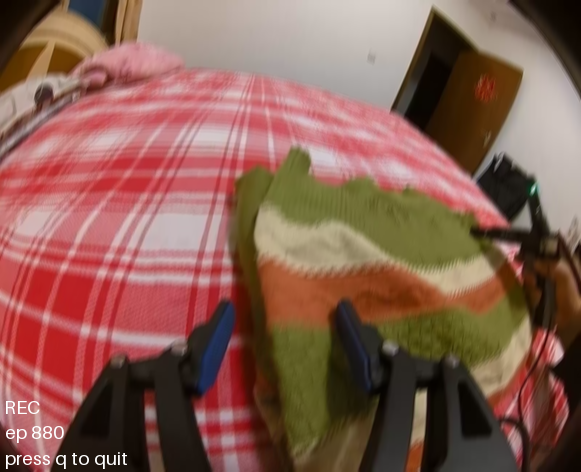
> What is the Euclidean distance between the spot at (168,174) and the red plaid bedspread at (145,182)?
2.5 centimeters
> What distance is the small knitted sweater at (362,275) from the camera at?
13.8 centimeters
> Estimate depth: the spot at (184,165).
20.5 centimeters
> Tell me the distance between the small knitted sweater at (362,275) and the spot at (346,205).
7.9 centimeters
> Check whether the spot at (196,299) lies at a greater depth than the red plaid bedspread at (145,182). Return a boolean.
False
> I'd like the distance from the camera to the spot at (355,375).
7.4 centimeters
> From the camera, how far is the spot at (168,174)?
19.0 centimeters
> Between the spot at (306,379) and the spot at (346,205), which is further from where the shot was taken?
The spot at (346,205)
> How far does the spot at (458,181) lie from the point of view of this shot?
51.5 centimeters
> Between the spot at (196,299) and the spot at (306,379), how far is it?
7.5 centimeters
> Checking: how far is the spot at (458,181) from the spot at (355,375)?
72.9 centimeters
